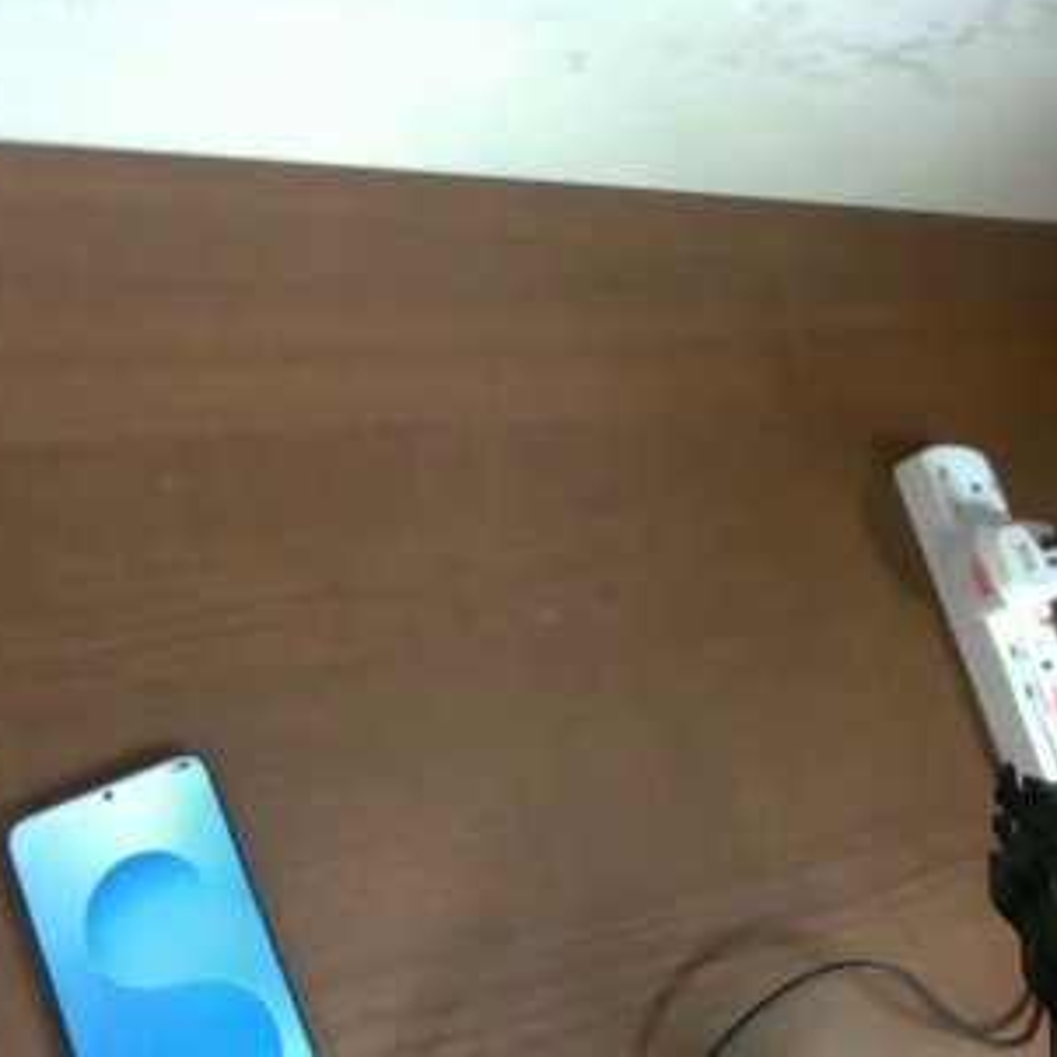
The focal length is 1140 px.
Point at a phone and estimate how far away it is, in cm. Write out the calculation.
Position in the image: (169, 981)
Endpoints: (49, 978), (255, 901)
Size in the image = sqrt((255 - 49)**2 + (978 - 901)**2) = 220 px
Real size ~ 7.2 cm
Distance from the camera = focal length * real size / size in the image = 1140 * 7.2 / 220 = 37.3 cm
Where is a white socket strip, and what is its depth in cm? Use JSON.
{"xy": [1048, 740], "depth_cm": 61.7}
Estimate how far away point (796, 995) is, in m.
0.509
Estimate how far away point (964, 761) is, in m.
0.615
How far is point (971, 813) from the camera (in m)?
0.601
